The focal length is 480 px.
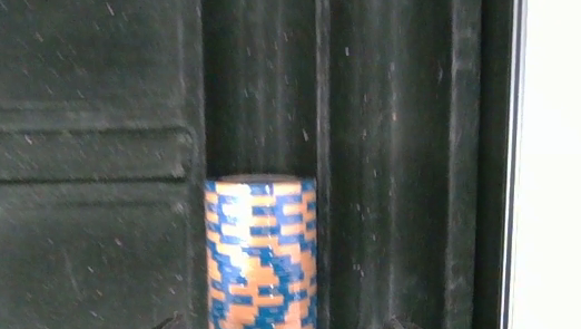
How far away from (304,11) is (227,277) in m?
0.102

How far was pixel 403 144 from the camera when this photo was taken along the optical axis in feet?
0.635

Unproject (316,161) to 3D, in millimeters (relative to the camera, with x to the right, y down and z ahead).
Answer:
(10, -1, 182)

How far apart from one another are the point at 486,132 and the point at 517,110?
13mm

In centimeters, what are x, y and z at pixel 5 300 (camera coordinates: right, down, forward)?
(-11.5, 5.4, 18.9)

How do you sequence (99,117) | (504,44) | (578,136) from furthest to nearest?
(578,136) > (99,117) > (504,44)

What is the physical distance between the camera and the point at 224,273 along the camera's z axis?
0.532 ft

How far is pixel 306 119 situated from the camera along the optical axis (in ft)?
0.616

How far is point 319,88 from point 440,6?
0.180 feet

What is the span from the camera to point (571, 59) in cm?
20.7

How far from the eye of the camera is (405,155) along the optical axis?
0.193 metres

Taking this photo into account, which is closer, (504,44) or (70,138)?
(504,44)

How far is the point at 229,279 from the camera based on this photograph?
0.161m

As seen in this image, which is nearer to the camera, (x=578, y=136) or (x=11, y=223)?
(x=11, y=223)

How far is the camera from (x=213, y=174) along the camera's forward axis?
185 mm

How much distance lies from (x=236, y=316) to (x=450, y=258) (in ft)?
0.260

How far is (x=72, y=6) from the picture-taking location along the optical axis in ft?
0.623

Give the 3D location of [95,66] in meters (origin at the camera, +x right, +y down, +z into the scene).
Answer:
(-0.076, -0.038, 0.191)

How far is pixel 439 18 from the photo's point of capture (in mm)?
184

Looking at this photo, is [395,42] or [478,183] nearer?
[478,183]

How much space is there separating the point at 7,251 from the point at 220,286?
0.092 meters

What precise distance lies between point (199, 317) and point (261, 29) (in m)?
0.115

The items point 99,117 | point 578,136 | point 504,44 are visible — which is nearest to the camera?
point 504,44
